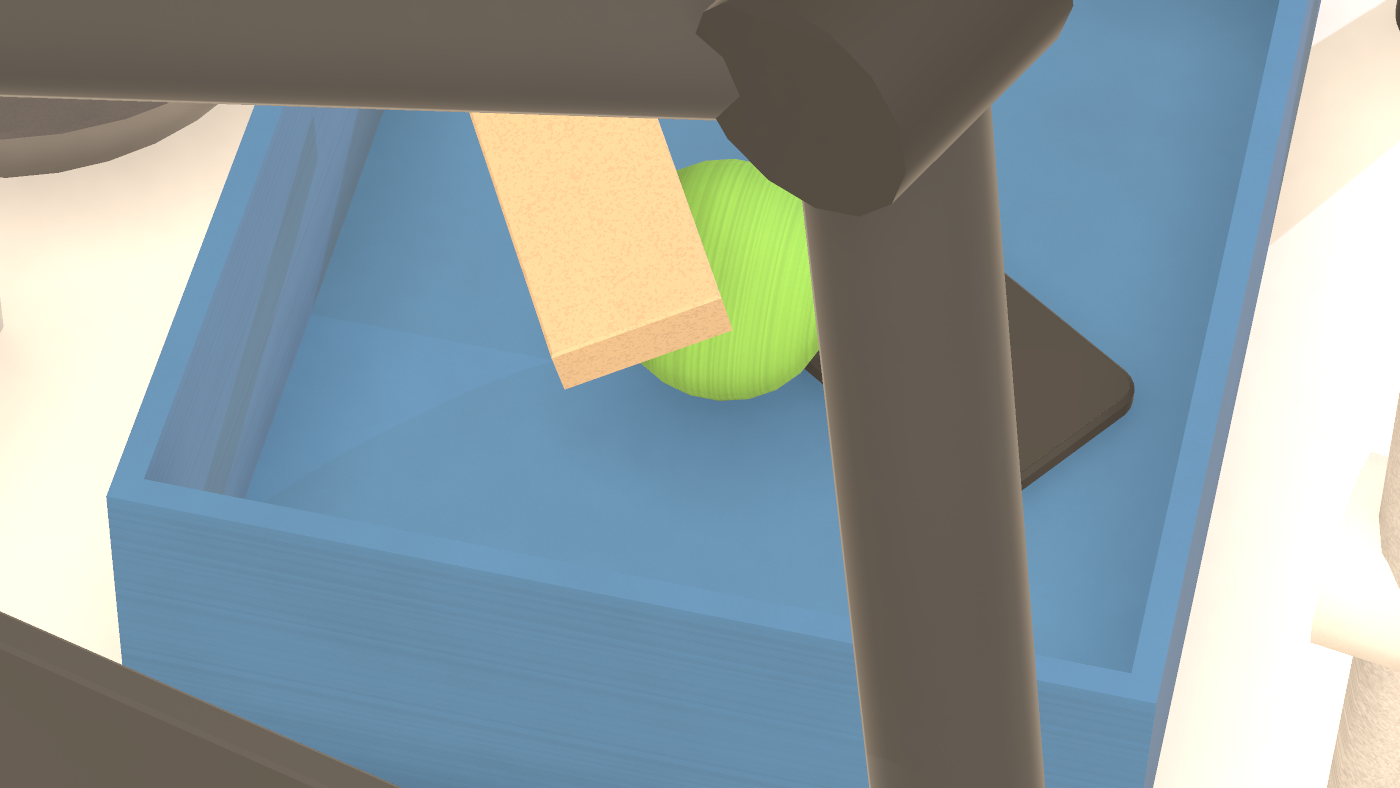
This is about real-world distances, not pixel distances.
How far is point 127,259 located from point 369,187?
0.082 meters

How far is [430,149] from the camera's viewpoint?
5.819 feet

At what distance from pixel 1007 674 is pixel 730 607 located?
323mm

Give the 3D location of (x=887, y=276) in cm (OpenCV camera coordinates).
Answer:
(3.8, -2.4, 110.0)

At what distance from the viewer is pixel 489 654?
154.8 centimetres

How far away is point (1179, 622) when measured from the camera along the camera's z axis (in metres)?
1.568

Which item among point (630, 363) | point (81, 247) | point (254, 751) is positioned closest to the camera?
point (254, 751)

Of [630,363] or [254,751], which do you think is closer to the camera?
[254,751]

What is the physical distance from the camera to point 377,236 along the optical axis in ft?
5.740

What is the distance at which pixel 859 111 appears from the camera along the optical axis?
3.448ft

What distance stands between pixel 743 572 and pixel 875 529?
51.0cm

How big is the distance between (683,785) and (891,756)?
36.8cm

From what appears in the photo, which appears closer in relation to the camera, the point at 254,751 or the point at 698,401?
the point at 254,751

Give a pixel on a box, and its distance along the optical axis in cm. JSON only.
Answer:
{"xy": [601, 238], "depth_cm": 163.5}

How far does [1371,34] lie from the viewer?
182.1 centimetres

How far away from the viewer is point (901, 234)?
1091mm

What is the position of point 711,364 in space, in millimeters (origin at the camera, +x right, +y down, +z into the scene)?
(4, -9, 1663)

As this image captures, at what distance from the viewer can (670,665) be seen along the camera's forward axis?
153.2 cm
